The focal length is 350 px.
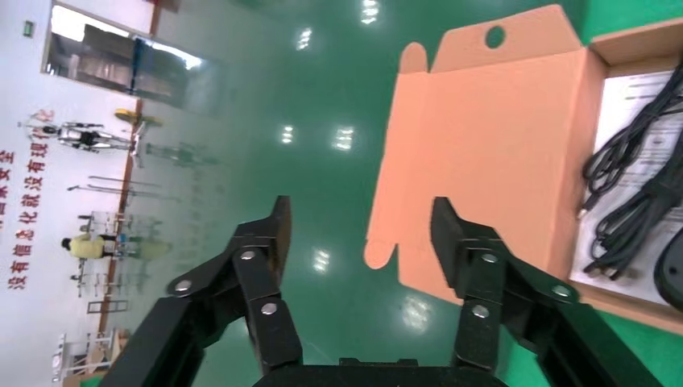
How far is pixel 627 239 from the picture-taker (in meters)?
0.29
